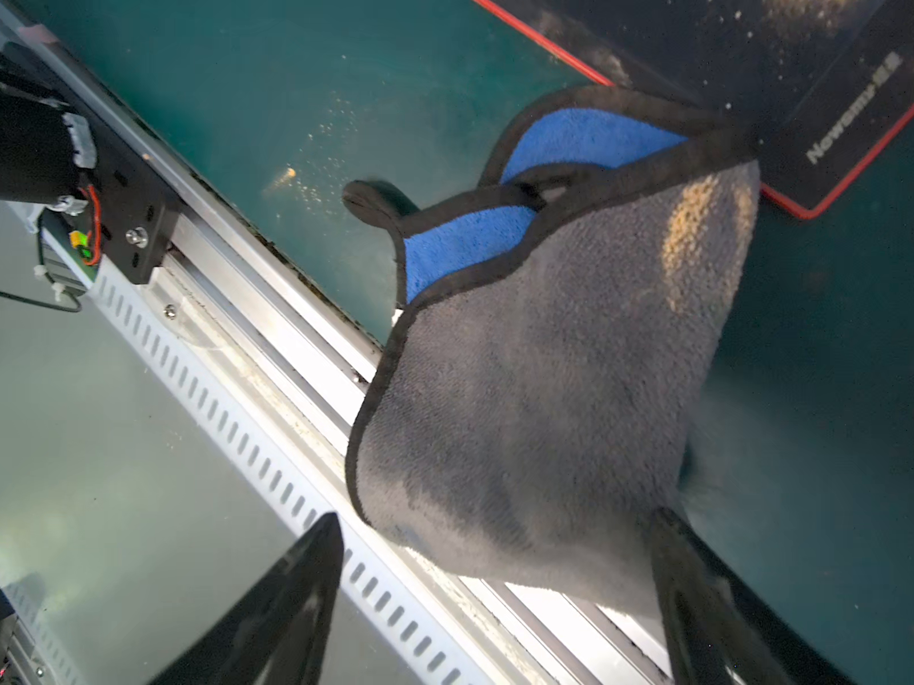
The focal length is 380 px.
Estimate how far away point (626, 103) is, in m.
0.152
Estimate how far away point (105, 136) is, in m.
0.259
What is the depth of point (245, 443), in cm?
26.1
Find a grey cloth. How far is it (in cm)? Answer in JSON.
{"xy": [573, 374], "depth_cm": 12.7}
